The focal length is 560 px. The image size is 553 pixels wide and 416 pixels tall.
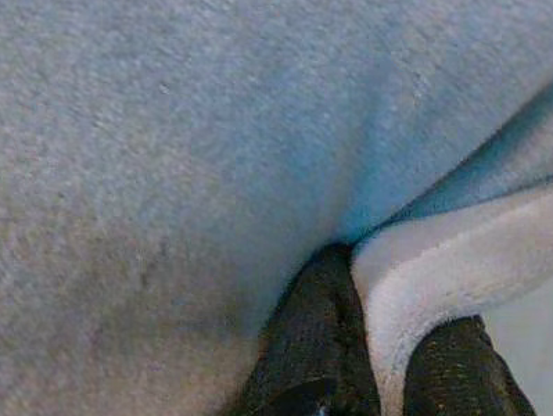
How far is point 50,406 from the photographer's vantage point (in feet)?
0.21

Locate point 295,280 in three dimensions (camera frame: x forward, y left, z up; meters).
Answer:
(0.084, -0.003, -0.011)

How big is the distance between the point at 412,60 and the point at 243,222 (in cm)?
2.8

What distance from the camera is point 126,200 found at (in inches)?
2.44

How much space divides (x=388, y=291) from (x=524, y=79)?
32 millimetres

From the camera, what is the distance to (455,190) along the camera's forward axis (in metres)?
0.08

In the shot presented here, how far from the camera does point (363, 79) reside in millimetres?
68

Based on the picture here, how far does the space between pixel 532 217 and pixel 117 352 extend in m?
0.06

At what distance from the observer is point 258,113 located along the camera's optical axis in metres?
0.07

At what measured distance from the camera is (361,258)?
0.08 metres

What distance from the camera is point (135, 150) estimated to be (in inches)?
2.44

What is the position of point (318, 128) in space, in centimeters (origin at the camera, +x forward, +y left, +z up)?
(7.0, -0.5, 1.0)

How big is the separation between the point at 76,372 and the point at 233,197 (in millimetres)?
26

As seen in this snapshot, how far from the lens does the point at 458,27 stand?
65 millimetres

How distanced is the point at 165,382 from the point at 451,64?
0.05m

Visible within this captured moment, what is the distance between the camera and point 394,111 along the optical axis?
0.234 ft

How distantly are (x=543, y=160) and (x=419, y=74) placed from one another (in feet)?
0.09

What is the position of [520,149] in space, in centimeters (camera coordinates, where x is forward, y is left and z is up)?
(7.8, -3.5, 0.8)
